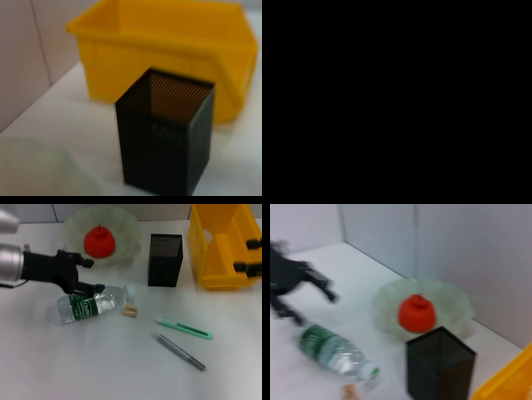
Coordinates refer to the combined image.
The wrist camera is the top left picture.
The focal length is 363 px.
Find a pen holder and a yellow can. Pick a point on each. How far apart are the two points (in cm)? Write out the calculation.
Pen holder: pixel (166, 135), depth ~ 31.3 cm
Yellow can: pixel (160, 39), depth ~ 40.0 cm
Offset across the image ~ 9.6 cm
Depth offset = 40.0 - 31.3 = 8.7 cm
Straight-line distance = sqrt(offset across the image**2 + depth offset**2) = sqrt(9.6**2 + 8.7**2) = 13.0 cm
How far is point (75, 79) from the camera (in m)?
0.551
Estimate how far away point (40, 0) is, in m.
0.476
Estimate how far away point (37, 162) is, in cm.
35.9
